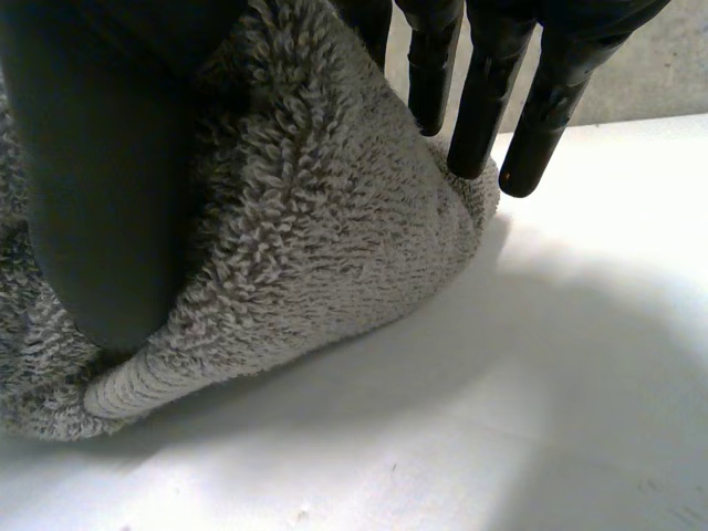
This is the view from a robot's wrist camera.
<question>At what distance from the camera does the spot at pixel (590,99) appear?</question>
<answer>0.533 m.</answer>
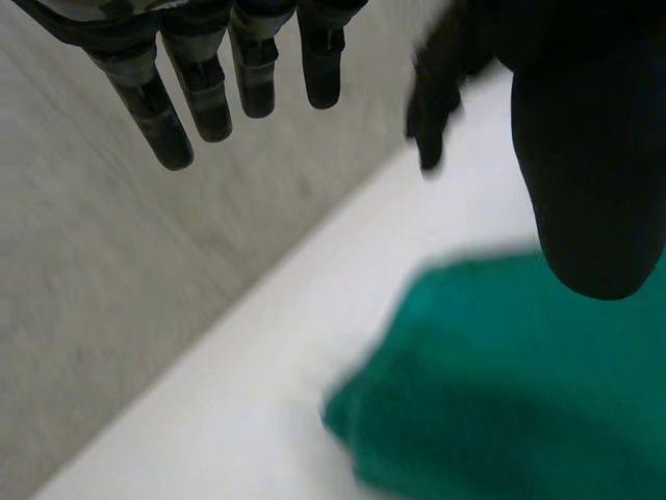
<question>At what distance from the camera does the spot at pixel (340,308) appear?</question>
<answer>0.427 m.</answer>
